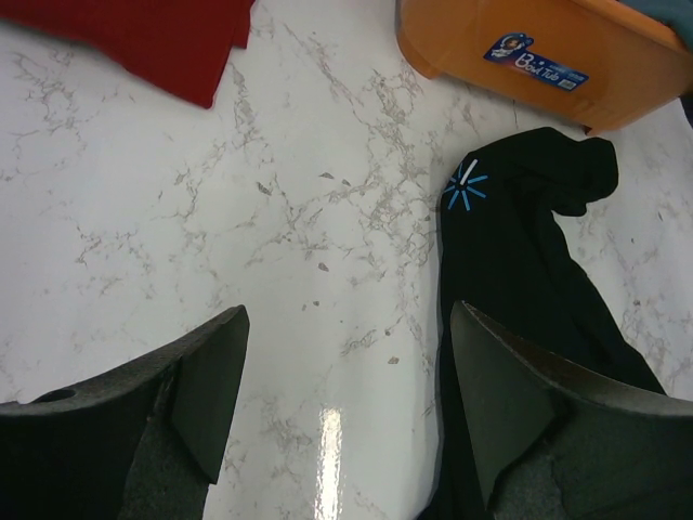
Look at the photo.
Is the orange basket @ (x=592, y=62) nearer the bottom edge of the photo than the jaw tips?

No.

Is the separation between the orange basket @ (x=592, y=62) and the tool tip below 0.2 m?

no

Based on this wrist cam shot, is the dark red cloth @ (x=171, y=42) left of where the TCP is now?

yes

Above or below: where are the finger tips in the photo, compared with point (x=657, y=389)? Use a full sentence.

The finger tips appear above point (x=657, y=389) in the photo.

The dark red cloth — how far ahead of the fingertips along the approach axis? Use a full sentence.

The along-axis distance from the fingertips to the dark red cloth works out to 0.294 m.

